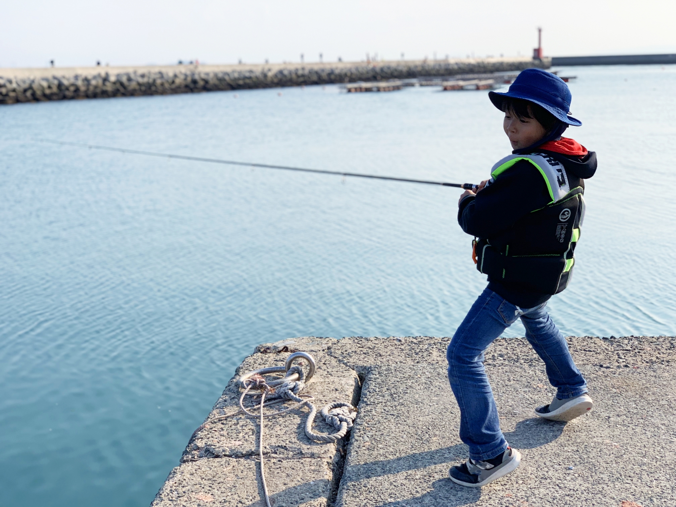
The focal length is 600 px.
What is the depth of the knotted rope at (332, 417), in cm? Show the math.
Edge pixels: (305, 422), (353, 422)
Real size ≈ 22.4 cm
Apparent size = 353 - 305 = 48 px
Depth = focal length × real size / apparent size = 600 × 22.4 / 48 = 280.0 cm
